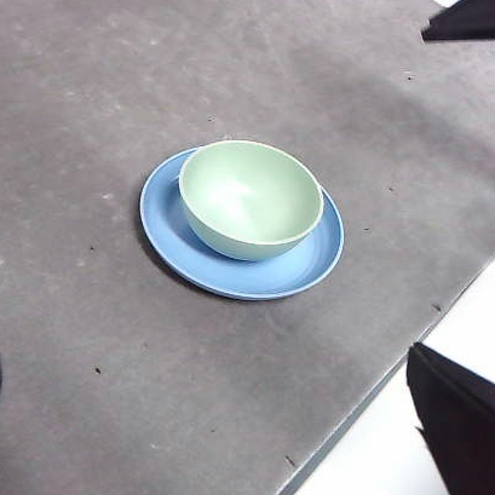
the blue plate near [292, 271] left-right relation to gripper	Right.
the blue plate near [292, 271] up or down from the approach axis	Down.
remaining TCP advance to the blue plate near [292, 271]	36 cm.
